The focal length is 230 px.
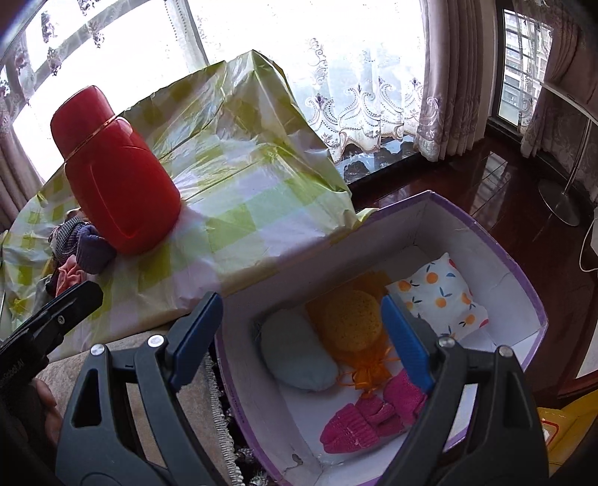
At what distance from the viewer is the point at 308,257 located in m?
0.222

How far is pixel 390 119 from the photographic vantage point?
1013 mm

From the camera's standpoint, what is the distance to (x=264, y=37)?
548 mm

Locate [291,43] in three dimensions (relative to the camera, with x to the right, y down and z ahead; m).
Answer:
(-0.038, -0.652, 0.591)

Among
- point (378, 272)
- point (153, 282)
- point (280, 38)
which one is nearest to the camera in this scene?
point (153, 282)

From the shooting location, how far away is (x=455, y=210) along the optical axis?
9.61 inches

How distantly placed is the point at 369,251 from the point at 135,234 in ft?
0.980

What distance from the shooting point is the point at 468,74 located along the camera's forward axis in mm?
672

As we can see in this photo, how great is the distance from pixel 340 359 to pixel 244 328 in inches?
4.97

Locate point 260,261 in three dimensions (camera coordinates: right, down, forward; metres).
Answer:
(-0.040, 0.028, 0.215)

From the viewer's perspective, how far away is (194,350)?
7.6cm

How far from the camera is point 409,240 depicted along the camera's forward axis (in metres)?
0.334

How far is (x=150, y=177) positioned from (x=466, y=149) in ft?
5.030

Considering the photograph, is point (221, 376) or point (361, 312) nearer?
point (221, 376)

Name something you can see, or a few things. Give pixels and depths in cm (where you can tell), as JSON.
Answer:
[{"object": "orange-print pillow", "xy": [445, 295], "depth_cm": 23.1}, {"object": "purple-rimmed box", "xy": [523, 277]}, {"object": "orange mesh pouch", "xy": [351, 325]}]

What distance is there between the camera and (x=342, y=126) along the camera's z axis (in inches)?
37.22

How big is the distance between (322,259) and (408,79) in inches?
43.13

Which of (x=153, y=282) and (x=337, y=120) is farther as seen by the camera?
(x=337, y=120)
